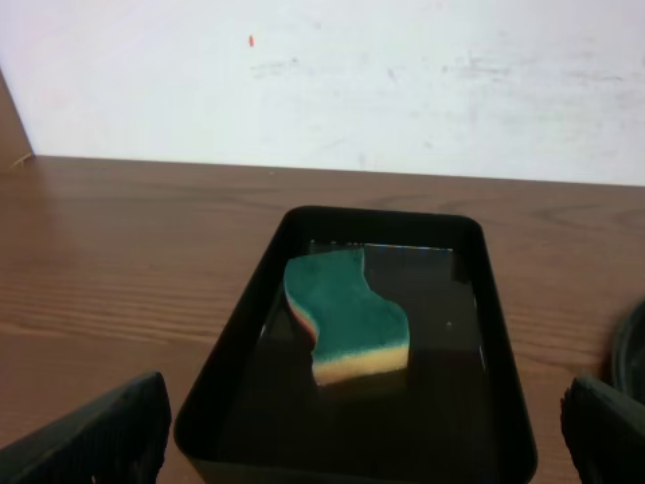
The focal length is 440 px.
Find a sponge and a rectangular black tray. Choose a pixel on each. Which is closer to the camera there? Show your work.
Sponge: at (356, 323), depth ≈ 30.8 cm
Rectangular black tray: at (434, 428), depth ≈ 27.1 cm
Comparison: 27.1 < 30.8
Closer: rectangular black tray
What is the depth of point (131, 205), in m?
0.52
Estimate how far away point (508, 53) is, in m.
0.52
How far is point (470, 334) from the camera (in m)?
0.34
